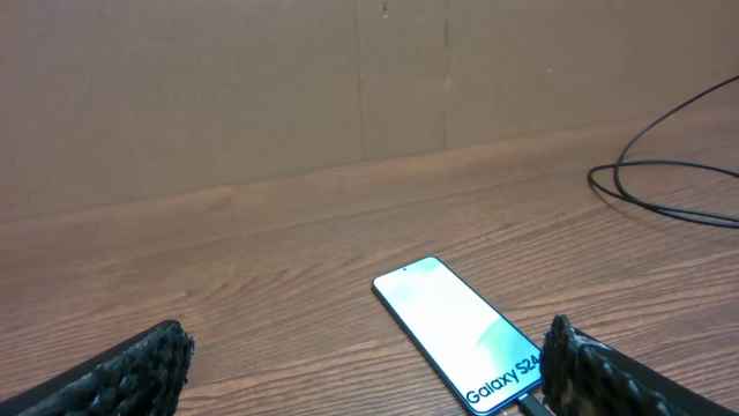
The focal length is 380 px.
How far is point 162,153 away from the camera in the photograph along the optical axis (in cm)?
56.0

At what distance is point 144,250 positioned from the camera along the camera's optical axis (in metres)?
0.466

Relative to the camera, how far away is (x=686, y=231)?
16.12 inches

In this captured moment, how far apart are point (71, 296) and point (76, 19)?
339mm

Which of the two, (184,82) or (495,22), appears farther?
(495,22)

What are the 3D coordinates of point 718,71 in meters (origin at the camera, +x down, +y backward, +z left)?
(-0.274, -0.739, -0.694)

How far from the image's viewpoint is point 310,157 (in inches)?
24.37

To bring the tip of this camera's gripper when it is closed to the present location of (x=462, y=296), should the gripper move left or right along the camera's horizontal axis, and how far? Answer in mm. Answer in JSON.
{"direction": "right", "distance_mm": 86}

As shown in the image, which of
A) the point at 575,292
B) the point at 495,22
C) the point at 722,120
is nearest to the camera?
the point at 575,292

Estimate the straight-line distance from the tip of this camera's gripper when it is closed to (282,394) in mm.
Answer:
223

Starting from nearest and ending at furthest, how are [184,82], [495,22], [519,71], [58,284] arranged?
[58,284] → [184,82] → [495,22] → [519,71]

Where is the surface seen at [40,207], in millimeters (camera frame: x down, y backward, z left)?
(-2, -552, 489)

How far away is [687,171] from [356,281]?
50.6 cm

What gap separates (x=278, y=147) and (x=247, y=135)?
0.164 feet

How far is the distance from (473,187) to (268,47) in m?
0.354

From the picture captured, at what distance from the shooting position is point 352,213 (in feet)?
1.643

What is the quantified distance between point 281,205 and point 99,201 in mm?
289

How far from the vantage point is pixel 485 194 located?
51.7cm

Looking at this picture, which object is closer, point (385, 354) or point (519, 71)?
point (385, 354)

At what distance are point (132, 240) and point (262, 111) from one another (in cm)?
25.4

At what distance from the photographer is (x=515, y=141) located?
0.679 metres

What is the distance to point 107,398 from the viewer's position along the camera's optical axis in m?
0.069

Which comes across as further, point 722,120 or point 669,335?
point 722,120

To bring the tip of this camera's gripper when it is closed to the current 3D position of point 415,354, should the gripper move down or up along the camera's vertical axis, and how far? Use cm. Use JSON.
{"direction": "down", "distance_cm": 8.3}

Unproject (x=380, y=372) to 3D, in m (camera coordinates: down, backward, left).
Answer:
(0.127, -0.290, -0.008)

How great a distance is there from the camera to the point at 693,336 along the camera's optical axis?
0.967ft

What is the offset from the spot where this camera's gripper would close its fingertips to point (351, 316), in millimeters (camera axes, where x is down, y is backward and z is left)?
(64, -248, 15)
